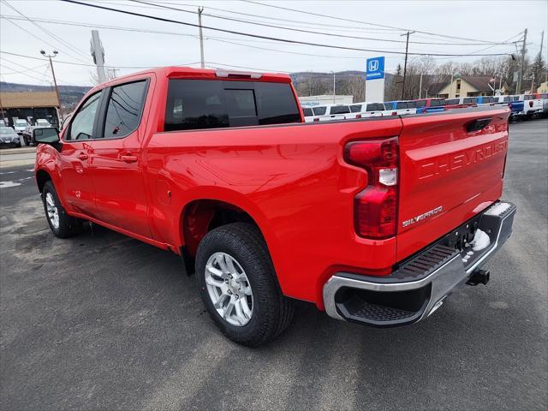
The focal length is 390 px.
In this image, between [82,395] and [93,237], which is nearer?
[82,395]

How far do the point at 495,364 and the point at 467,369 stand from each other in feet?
0.64

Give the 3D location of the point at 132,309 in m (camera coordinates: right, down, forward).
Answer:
(-1.25, 0.92, 3.42)

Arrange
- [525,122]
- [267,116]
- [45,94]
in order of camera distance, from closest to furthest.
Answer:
[267,116] → [525,122] → [45,94]

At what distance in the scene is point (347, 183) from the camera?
1898mm

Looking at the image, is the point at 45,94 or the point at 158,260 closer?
the point at 158,260

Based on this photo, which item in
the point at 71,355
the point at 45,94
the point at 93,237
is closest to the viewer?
the point at 71,355

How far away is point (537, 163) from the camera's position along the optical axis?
9672 millimetres

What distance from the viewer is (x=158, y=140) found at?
3.02 m

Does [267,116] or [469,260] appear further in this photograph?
[267,116]

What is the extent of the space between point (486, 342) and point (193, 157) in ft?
7.92

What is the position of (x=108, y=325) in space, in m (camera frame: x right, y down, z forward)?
(-1.35, 0.98, 3.17)

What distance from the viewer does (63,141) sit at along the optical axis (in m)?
4.54

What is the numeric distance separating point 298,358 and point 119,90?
290 cm

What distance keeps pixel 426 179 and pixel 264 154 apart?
900 mm

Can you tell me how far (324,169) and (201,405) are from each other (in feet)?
5.03

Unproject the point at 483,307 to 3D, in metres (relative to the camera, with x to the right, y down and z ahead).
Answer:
(1.70, 0.83, 3.15)

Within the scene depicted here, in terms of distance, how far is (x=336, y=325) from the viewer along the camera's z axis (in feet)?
9.83

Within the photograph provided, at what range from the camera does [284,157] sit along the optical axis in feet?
7.01

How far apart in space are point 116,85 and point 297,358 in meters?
2.98

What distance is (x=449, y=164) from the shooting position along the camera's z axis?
2.24 metres

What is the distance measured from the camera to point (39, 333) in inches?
122

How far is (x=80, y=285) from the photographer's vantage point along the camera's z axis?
396 cm
